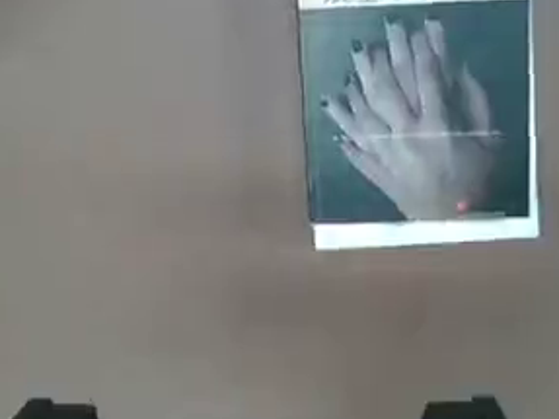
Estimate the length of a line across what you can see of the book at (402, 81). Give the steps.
Physical span ~ 16.8 cm
Edges: (303, 88), (532, 74)
Span in the image = sqrt((532 - 303)**2 + (88 - 74)**2) = 229 px
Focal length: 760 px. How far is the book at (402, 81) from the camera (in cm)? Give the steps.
Distance = focal length * physical span / span in the image = 760 * 16.8 / 229 = 55.8 cm
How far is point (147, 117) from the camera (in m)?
0.619
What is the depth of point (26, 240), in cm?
64.4
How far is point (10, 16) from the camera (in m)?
0.610
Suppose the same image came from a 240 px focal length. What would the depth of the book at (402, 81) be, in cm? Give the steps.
Distance = focal length * physical span / span in the image = 240 * 16.8 / 229 = 17.6 cm
